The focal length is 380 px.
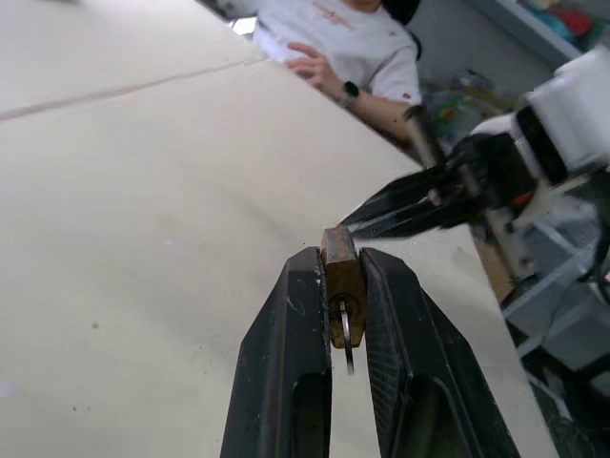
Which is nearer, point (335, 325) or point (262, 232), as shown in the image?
point (335, 325)

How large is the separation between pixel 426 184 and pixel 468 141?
0.032m

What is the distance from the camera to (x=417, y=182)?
0.205 m

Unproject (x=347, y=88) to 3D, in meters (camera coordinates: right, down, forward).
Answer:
(0.091, -0.306, 0.806)

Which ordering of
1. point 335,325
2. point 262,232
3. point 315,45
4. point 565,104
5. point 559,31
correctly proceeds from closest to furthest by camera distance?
point 335,325, point 565,104, point 262,232, point 315,45, point 559,31

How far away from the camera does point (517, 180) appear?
191 millimetres

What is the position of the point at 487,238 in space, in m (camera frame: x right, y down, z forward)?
(0.096, 0.004, 0.197)

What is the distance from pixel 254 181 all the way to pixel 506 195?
0.169m

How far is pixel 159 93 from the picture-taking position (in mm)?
301

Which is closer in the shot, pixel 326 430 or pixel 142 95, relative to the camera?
pixel 326 430

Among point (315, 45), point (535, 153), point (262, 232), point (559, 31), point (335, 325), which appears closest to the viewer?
point (335, 325)

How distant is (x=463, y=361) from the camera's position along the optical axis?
0.209 feet

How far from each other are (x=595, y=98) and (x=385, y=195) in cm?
9.7

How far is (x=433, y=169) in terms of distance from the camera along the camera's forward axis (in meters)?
0.207

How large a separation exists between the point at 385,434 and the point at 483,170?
16.3cm

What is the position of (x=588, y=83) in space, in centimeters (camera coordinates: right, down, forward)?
(11.0, -5.7, 14.4)

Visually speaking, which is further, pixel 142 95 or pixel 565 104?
pixel 142 95

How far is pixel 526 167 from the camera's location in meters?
0.192

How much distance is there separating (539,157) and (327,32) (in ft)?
2.635

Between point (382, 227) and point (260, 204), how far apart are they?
96mm

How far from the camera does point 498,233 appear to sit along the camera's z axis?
19.1cm

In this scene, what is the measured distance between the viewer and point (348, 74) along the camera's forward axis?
0.890m

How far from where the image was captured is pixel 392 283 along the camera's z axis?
0.077 meters
